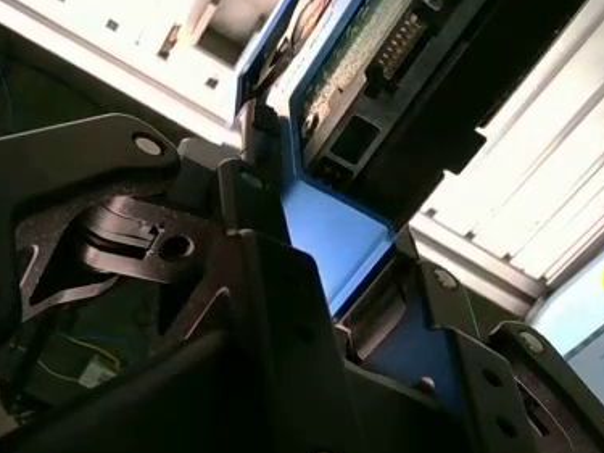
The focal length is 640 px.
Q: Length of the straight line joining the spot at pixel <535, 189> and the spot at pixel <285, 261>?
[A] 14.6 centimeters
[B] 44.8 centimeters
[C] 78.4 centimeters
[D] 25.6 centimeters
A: [B] 44.8 centimeters
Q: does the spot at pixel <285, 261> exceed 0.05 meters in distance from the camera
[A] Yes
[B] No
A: [A] Yes
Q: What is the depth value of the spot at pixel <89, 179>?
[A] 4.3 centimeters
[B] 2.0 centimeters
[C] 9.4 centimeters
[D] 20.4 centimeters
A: [C] 9.4 centimeters
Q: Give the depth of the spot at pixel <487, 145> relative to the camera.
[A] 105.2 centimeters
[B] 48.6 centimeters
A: [B] 48.6 centimeters
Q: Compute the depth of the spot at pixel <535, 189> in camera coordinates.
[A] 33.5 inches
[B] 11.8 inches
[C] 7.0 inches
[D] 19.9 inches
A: [D] 19.9 inches
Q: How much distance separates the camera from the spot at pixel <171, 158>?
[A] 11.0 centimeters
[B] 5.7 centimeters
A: [A] 11.0 centimeters
